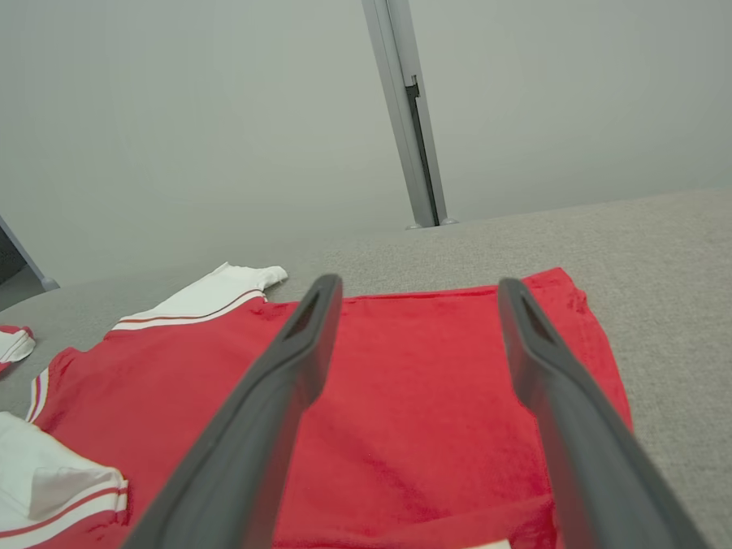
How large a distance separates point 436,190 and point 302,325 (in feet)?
2.14

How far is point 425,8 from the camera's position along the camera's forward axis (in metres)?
0.56

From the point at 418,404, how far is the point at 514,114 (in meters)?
0.54

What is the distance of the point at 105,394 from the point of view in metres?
0.32

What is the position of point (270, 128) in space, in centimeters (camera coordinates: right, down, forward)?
(-16.5, -25.7, 71.8)

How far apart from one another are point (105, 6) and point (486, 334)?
2.666 feet

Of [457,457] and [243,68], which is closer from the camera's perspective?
[457,457]

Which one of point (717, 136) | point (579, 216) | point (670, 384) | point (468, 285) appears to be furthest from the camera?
point (717, 136)

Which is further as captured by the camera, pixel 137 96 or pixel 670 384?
pixel 137 96

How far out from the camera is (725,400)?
173 millimetres

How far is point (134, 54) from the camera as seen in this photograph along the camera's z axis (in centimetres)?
70.9

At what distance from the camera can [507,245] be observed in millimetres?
356

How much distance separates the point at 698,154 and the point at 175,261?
3.431 feet

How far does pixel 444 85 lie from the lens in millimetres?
605

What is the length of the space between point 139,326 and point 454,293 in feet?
0.96

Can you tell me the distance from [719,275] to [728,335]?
0.216 feet

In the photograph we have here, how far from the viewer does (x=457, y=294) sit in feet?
0.98

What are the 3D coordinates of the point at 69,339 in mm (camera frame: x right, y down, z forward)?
(-298, 65, 438)

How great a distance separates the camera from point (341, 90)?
64.9 centimetres

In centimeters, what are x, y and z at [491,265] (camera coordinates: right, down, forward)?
(10.7, -0.8, 33.0)

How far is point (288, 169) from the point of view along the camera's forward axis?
2.465 feet

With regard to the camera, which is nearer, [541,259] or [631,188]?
[541,259]

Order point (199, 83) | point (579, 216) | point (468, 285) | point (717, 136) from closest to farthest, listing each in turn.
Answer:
point (468, 285)
point (579, 216)
point (717, 136)
point (199, 83)
